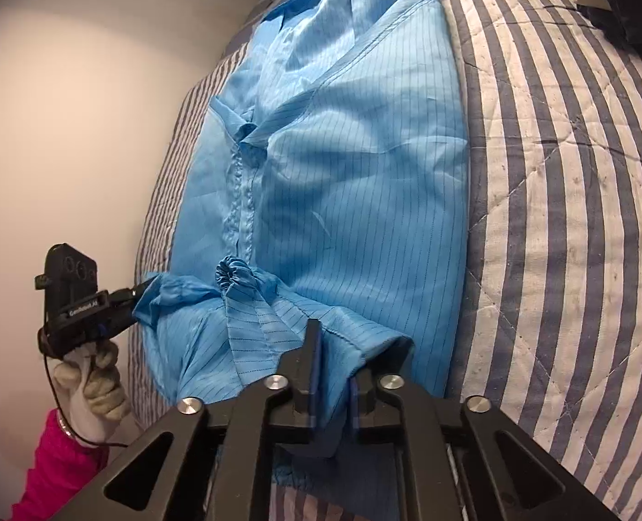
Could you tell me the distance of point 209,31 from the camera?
0.54 metres

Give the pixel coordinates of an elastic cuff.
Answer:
(230, 271)

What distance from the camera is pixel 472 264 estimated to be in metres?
0.11

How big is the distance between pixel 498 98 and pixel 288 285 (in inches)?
6.34

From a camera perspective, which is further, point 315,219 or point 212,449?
point 315,219

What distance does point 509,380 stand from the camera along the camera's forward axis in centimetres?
9.3

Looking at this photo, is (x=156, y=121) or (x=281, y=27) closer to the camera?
(x=281, y=27)

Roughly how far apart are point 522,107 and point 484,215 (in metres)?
0.07

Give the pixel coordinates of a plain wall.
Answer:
(86, 111)

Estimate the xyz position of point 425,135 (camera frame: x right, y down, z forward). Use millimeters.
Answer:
(49, -59, 118)

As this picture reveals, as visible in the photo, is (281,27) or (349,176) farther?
(281,27)

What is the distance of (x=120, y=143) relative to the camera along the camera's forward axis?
0.46 m

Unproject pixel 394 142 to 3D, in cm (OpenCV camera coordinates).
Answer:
(3.6, -5.8, 12.8)

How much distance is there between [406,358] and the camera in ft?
0.33

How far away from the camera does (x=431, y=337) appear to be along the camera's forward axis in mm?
107

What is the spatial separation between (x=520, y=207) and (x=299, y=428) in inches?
4.87

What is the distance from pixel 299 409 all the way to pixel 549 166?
0.14 metres

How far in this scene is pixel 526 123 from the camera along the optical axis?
102 mm

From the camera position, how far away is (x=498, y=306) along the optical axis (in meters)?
0.10
